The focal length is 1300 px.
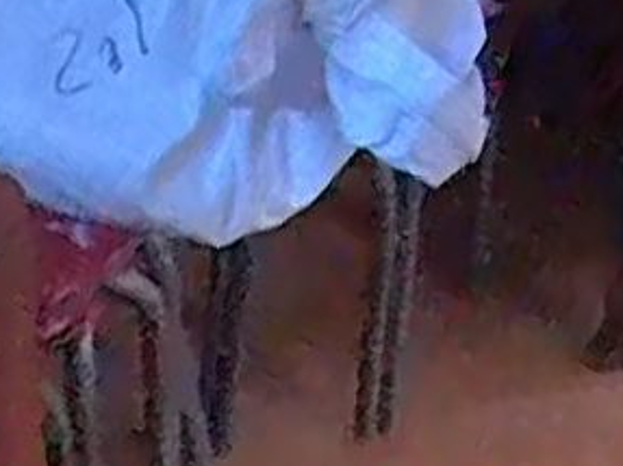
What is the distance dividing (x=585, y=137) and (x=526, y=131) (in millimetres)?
46

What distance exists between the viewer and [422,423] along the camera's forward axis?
1.264 m

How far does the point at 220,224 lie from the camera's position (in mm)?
867

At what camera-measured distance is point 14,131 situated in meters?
0.851

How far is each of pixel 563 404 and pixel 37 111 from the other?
66.2 centimetres

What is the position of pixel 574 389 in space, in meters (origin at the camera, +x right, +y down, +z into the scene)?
(0.250, 0.149, 1.283)

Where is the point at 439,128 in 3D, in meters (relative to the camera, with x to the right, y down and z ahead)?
(0.073, -0.060, 0.756)

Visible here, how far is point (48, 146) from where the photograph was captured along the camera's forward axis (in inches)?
33.58

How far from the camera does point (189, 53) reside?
32.80 inches

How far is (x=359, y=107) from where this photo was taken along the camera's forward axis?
750mm

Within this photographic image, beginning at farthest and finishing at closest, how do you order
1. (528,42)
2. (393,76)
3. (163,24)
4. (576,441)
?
(576,441)
(528,42)
(163,24)
(393,76)

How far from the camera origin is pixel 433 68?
0.743 m

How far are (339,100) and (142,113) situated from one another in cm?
15.9

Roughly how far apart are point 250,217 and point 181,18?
0.141m

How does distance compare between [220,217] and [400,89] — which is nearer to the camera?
[400,89]

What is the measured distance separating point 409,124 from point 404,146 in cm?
1.4

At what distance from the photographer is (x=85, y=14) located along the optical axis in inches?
32.71

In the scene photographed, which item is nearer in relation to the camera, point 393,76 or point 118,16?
point 393,76

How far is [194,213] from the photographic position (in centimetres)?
86.6

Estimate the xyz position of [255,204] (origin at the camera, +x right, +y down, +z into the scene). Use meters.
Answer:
(-0.038, -0.019, 0.868)

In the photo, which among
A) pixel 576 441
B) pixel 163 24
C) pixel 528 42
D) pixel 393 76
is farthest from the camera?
pixel 576 441

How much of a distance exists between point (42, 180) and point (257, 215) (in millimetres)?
146

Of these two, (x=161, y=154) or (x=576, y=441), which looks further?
(x=576, y=441)
